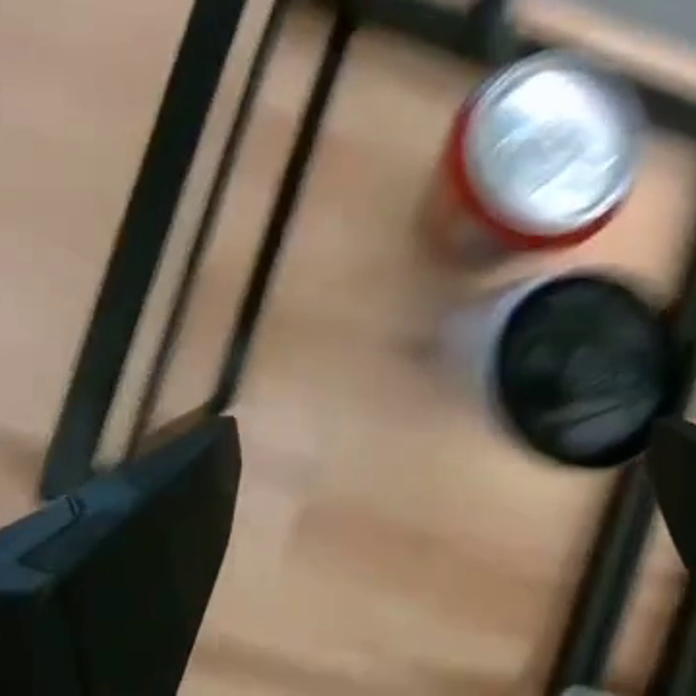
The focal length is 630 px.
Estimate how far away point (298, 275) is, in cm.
31.6
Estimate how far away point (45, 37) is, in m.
0.166
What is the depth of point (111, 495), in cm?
7.6
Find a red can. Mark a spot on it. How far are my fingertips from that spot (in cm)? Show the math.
Where the fingertips would meet: at (462, 451), depth: about 10.9 cm
Red can: at (546, 144), depth: about 20.2 cm
Forward = object depth - fingertip depth = 20.2 - 10.9 = 9.3 cm
Right of the fingertips: about 3.6 cm
Down from the fingertips: about -8.2 cm
Distance = sqrt(forward^2 + right^2 + down^2) = sqrt(9.3^2 + 3.6^2 + (-8.2)^2) = 12.9 cm
